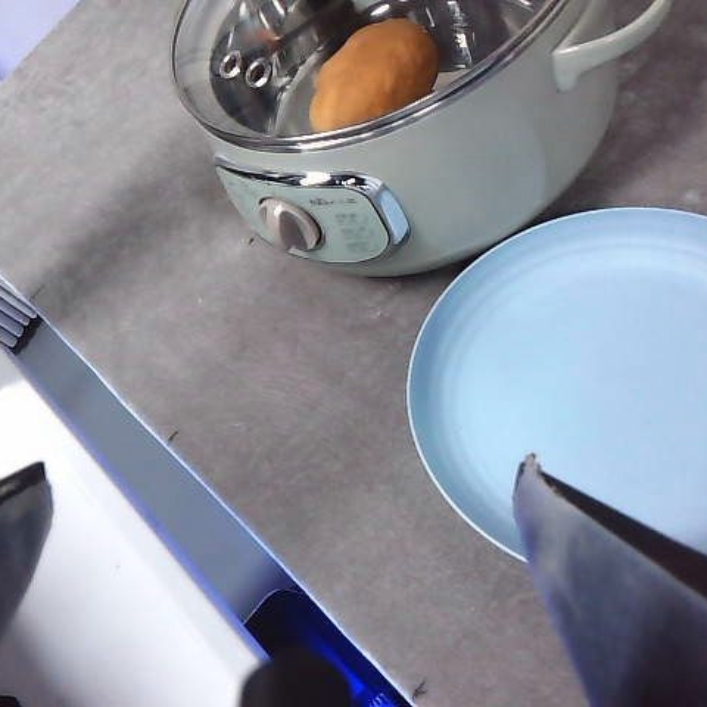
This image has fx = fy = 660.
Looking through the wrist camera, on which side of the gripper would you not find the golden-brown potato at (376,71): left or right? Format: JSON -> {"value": "left"}
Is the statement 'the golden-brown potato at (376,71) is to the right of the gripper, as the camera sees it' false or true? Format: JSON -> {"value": "true"}
